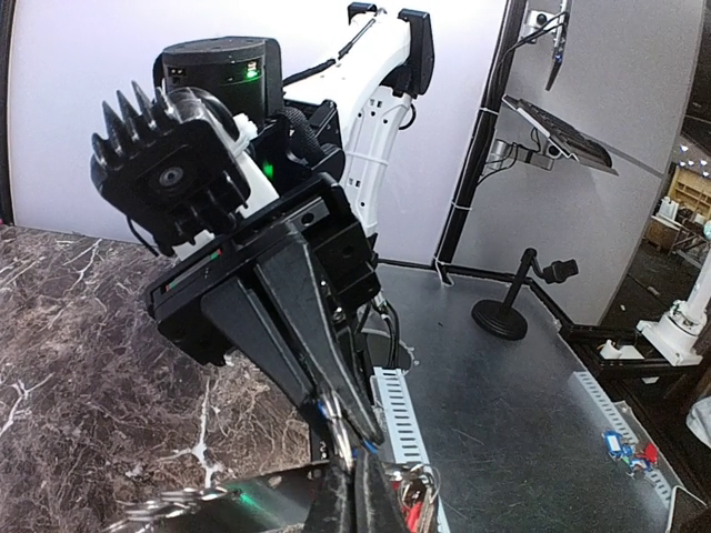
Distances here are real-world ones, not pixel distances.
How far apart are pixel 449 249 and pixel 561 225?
0.479 meters

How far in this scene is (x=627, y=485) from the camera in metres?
0.349

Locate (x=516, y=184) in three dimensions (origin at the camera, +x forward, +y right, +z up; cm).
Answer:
(91.1, 44.2, 21.7)

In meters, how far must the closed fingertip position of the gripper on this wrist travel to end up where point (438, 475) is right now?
0.323

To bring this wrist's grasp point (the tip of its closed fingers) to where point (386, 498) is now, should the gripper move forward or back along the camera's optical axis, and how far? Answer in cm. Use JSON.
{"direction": "back", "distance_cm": 2.3}

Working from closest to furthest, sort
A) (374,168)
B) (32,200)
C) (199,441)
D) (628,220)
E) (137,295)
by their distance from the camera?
(199,441) < (374,168) < (137,295) < (32,200) < (628,220)

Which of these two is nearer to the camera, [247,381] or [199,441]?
[199,441]

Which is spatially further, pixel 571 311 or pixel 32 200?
pixel 571 311

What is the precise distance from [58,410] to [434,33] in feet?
2.618

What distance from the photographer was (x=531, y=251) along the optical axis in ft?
1.952

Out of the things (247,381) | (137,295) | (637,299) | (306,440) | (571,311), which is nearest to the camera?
(306,440)

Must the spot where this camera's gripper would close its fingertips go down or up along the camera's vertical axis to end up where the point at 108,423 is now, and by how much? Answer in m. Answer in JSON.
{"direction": "down", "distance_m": 0.106}

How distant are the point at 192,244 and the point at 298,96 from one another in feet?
0.608

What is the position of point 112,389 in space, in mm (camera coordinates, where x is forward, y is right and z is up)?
(357, -261, -135)

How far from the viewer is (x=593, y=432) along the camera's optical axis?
436mm

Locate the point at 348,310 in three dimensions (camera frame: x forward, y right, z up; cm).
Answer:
(19.3, 0.1, -2.1)

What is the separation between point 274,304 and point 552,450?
452mm

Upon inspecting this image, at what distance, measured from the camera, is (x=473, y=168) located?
0.703 meters

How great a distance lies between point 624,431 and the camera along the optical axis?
44.4cm

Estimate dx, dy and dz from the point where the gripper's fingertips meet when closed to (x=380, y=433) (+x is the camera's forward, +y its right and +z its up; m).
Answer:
(0.029, 0.009, -0.002)

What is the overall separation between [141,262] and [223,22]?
447 millimetres

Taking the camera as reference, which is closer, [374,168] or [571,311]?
[374,168]

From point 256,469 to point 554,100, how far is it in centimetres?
97.9

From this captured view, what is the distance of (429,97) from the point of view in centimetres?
65.0

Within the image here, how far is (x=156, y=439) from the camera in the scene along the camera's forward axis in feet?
1.057

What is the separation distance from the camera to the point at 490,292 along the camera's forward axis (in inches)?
30.67

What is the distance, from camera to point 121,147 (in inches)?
3.06
